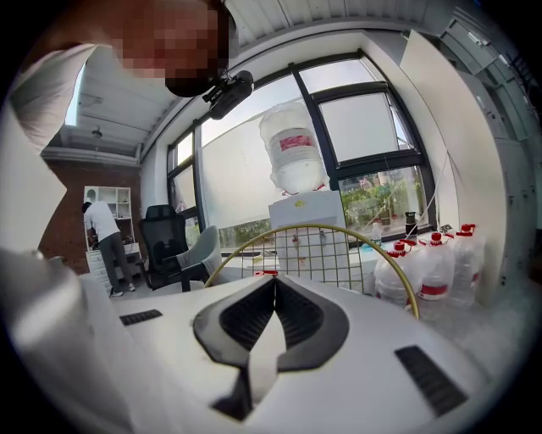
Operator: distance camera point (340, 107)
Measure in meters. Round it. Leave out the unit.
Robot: 0.94
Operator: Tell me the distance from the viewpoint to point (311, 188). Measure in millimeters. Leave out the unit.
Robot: 572
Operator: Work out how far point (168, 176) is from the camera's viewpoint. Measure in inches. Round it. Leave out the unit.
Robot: 77
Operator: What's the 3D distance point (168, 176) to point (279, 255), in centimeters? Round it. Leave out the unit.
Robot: 266
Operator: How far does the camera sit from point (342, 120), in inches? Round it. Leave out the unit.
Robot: 37
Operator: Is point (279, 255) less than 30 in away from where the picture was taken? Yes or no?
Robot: yes
